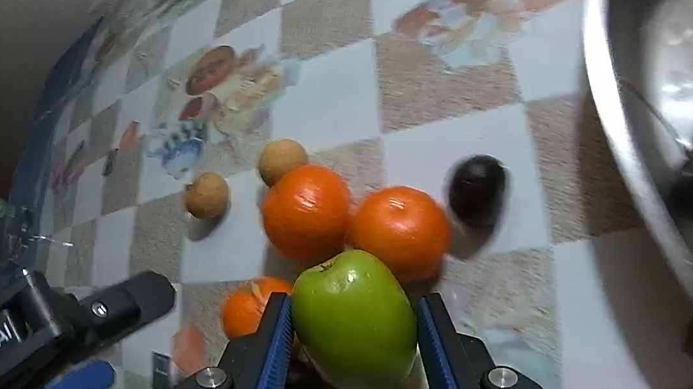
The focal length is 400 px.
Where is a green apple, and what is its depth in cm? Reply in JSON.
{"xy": [354, 324], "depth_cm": 10.6}
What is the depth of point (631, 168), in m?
0.099
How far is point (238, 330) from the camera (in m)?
0.150
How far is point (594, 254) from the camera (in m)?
0.125
